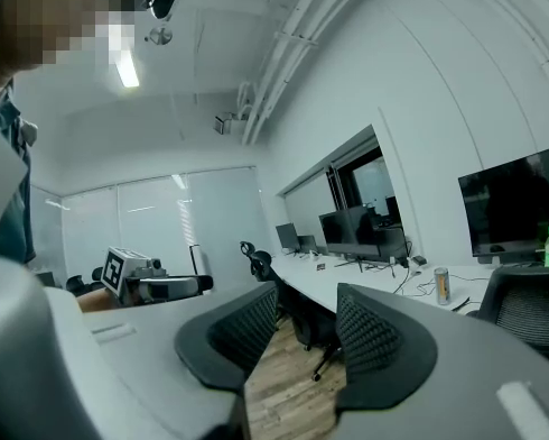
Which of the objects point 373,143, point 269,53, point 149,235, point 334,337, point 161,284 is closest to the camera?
point 161,284

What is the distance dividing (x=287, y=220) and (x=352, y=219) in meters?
1.938

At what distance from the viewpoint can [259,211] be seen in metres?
2.937

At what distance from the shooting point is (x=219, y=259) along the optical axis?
106.35 inches

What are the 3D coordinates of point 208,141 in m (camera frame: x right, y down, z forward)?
(-1.202, -1.351, 2.803)

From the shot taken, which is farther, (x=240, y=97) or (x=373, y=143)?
(x=240, y=97)

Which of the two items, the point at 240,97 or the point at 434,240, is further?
the point at 240,97

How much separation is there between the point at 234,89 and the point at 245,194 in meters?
1.959

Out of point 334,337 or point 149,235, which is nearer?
point 334,337

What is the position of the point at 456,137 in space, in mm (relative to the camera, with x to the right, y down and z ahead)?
(935, -421, 508)

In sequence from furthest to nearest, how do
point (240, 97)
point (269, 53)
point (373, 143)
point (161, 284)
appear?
point (240, 97)
point (269, 53)
point (373, 143)
point (161, 284)

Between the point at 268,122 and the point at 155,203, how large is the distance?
237.2 cm

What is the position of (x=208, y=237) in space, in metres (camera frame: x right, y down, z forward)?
(-1.049, 0.283, 2.696)

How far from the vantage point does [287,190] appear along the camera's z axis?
276.0 centimetres

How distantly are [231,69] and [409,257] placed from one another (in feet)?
11.090

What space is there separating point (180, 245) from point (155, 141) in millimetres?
1840

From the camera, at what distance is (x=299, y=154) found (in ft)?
6.690

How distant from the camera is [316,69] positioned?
1369 millimetres

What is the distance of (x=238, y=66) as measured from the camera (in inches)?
83.16

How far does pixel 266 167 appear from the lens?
9.872 ft

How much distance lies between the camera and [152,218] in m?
2.519

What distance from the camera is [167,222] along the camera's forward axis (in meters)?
2.562

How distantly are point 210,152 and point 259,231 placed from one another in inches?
64.10
